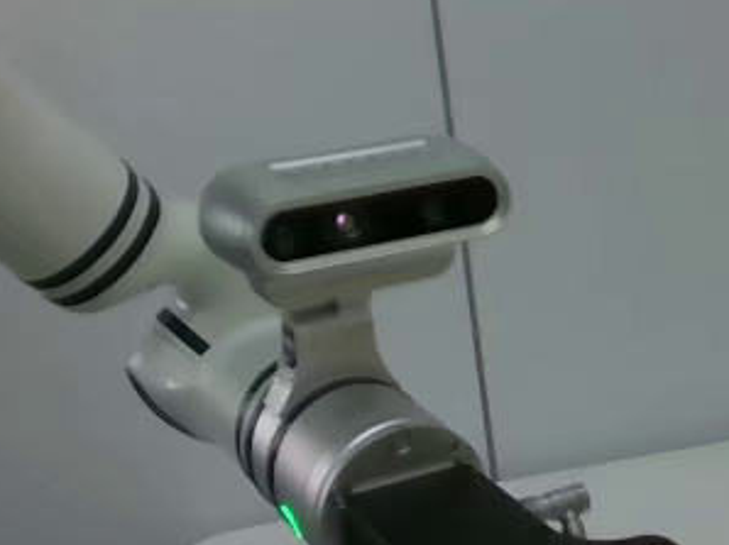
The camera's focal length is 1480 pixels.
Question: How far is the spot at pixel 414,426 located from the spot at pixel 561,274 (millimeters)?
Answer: 440 mm.

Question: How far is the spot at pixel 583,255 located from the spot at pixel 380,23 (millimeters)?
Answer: 190 mm.

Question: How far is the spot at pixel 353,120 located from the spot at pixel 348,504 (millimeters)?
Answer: 450 mm.

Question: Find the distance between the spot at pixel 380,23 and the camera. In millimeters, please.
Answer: 870 mm.

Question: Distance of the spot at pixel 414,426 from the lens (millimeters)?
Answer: 483 mm.

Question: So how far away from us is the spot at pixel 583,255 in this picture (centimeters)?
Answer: 90.8 cm.

